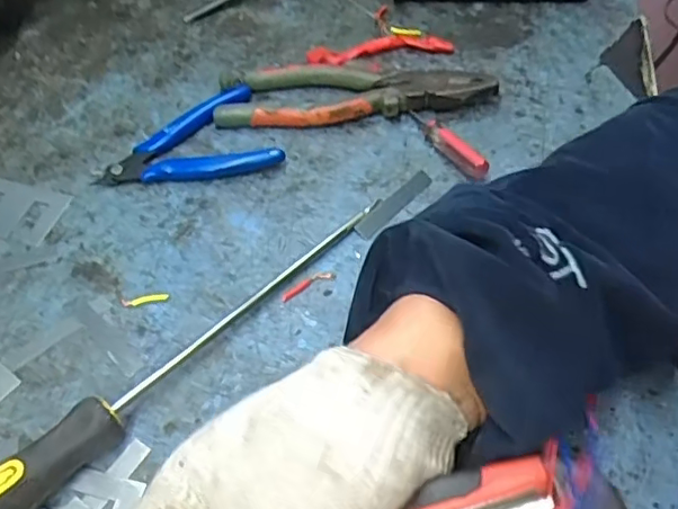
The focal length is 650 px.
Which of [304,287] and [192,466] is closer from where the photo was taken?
[192,466]

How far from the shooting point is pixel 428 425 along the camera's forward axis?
0.244 meters

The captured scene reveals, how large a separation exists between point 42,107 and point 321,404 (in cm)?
36.2

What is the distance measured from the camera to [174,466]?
0.790ft

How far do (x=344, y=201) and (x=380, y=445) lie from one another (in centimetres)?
21.1

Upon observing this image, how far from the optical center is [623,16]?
528 millimetres

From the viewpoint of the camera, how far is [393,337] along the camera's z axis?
25.2 centimetres

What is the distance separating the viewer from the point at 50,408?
0.338 m

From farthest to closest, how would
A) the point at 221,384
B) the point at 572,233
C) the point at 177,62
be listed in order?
the point at 177,62 > the point at 221,384 > the point at 572,233

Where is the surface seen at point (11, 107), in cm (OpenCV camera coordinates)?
(-24.0, -10.8, 47.8)

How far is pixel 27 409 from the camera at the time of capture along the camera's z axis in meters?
0.337

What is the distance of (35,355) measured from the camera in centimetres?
35.5

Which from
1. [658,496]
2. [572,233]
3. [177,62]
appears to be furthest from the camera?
[177,62]

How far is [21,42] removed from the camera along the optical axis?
525 mm

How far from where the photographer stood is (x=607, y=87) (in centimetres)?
47.9

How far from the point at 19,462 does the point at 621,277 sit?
0.271 meters

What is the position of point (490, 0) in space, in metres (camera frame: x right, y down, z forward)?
(0.126, -0.212, 0.544)

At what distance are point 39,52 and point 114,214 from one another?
0.646 ft

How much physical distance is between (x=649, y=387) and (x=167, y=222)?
0.290 m

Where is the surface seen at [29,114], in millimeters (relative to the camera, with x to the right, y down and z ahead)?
(-225, -102, 474)

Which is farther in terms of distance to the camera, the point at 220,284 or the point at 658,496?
the point at 220,284

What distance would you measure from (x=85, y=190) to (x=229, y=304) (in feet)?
0.452

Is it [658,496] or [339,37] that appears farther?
[339,37]
